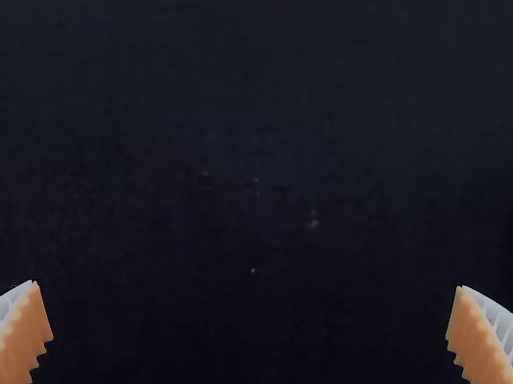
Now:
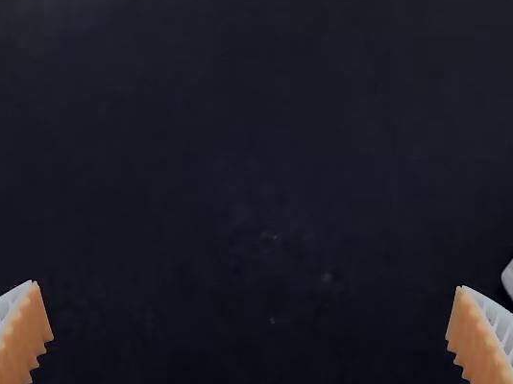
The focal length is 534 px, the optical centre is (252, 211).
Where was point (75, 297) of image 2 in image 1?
[39, 251]
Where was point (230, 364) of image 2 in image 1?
[207, 325]
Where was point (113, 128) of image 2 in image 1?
[85, 69]
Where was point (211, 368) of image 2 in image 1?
[187, 330]
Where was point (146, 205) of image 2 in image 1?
[117, 150]
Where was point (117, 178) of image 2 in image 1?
[87, 121]
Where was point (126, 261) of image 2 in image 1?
[94, 211]
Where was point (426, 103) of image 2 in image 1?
[419, 49]
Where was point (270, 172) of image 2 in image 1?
[252, 115]
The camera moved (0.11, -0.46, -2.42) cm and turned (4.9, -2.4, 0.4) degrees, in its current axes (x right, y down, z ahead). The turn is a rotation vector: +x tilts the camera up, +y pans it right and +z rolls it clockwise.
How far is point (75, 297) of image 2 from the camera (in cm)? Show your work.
In image 1: (39, 251)
Lens distortion: too large to triangulate
Depth ≈ 24.7 cm
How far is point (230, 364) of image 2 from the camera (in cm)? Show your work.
In image 1: (207, 325)
Lens distortion: too large to triangulate
Depth ≈ 23.2 cm
